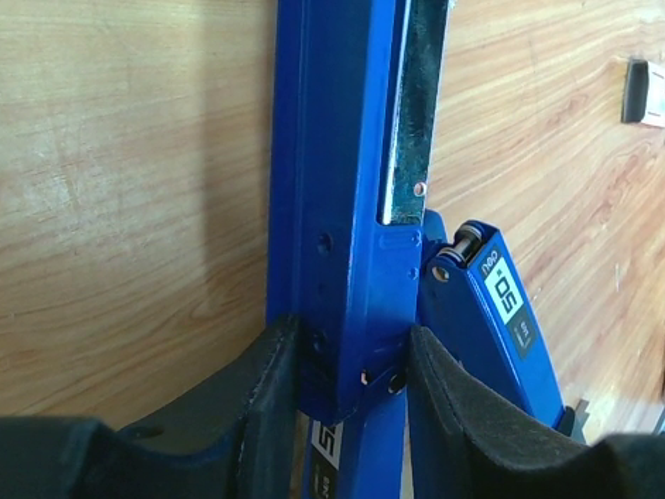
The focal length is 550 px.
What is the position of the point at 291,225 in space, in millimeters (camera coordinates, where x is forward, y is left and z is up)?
(134, 10, 6)

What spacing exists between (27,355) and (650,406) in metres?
0.668

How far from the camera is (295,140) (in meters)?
0.130

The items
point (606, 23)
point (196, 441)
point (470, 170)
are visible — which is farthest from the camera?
point (606, 23)

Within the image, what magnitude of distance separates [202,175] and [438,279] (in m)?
0.080

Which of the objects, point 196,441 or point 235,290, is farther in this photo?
point 235,290

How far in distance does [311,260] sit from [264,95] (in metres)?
0.043

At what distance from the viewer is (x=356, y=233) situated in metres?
0.123

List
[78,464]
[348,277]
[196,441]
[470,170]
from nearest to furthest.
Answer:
[78,464], [196,441], [348,277], [470,170]

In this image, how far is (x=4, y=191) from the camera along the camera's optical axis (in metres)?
0.099

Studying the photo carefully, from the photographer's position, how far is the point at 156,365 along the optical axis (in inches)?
5.00

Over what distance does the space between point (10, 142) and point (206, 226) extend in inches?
1.75

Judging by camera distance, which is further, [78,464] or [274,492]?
[274,492]

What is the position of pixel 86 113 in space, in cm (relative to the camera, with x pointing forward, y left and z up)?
(10.7, 4.7, 2.6)

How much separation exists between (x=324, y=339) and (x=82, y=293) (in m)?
0.054

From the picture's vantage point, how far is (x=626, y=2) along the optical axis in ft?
1.069

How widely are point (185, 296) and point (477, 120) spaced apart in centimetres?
14.1

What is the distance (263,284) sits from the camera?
147mm

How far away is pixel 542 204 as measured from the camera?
279 mm

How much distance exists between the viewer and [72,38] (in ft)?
0.339

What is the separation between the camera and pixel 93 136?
109mm

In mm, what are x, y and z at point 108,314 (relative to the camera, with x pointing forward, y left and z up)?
(117, 47, -14)

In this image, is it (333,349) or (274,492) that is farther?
(333,349)
